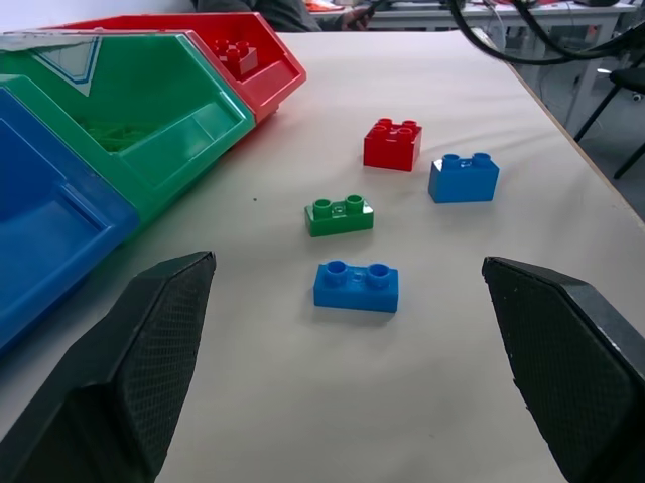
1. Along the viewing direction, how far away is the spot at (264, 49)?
Roughly 33.9 centimeters from the viewpoint.
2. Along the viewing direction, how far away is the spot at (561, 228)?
Roughly 19.5 centimeters from the viewpoint.
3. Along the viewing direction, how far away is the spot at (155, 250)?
Roughly 19.5 centimeters from the viewpoint.
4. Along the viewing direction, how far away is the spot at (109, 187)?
Roughly 15.4 centimeters from the viewpoint.
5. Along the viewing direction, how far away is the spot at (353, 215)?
Roughly 19.8 centimeters from the viewpoint.
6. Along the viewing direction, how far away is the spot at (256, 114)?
Roughly 26.4 centimeters from the viewpoint.
